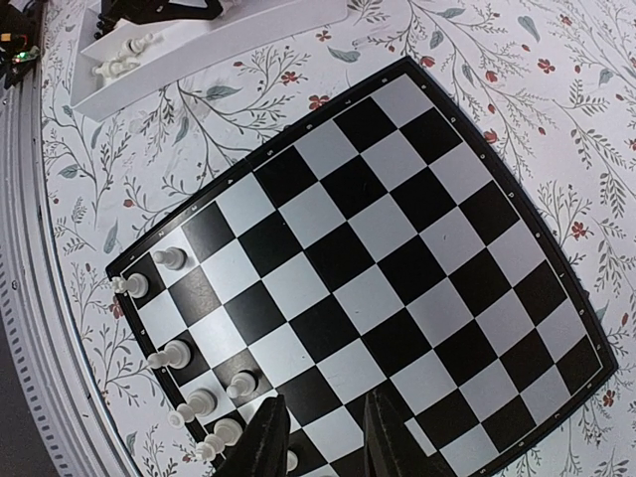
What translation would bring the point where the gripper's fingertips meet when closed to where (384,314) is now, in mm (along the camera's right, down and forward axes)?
(37, -6, 103)

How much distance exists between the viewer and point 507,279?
7.42 inches

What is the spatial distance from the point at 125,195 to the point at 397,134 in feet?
0.725

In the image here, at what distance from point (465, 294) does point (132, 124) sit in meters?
0.300

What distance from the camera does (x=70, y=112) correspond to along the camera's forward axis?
0.282 meters

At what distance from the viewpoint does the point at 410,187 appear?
8.08 inches

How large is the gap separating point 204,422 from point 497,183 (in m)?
0.254

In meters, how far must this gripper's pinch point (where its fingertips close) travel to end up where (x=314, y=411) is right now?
0.115

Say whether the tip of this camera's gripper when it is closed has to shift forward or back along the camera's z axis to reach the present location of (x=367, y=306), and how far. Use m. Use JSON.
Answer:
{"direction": "forward", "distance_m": 0.105}

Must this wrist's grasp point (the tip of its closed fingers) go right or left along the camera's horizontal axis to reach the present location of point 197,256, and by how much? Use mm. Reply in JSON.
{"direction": "left", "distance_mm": 84}

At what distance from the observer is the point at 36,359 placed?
245 millimetres

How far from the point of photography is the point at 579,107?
21.1cm

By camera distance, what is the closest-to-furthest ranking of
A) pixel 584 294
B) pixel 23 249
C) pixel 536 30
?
pixel 584 294, pixel 536 30, pixel 23 249

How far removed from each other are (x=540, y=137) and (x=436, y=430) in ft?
0.725

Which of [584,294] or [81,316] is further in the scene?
[81,316]

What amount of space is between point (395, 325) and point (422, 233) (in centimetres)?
5.8

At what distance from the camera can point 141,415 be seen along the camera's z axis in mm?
224

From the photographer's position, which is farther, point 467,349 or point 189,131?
point 189,131

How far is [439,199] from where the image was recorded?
0.661 ft

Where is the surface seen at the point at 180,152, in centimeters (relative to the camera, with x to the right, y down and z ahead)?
(-11.1, -6.7, 25.0)

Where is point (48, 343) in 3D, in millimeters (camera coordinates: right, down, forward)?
(-265, 104, 246)

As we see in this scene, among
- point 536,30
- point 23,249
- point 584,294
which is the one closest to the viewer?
point 584,294

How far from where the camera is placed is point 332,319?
0.656 feet

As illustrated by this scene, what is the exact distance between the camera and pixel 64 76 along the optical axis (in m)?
0.295

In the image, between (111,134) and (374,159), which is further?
(111,134)

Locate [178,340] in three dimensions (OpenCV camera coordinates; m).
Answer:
(-0.096, 0.070, 0.209)

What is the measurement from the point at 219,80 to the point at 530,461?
1.283 feet
